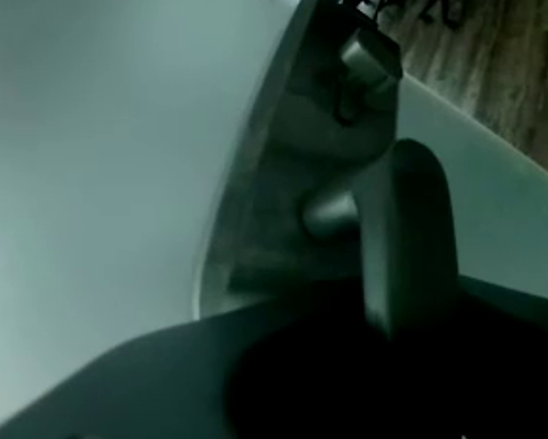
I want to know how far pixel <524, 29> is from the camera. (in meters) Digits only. 0.779
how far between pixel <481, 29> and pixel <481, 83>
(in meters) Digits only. 0.388
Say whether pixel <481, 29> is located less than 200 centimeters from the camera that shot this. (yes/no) yes
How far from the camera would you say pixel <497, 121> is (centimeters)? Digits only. 92.6
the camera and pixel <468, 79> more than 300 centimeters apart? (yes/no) no
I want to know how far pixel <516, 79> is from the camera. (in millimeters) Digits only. 830
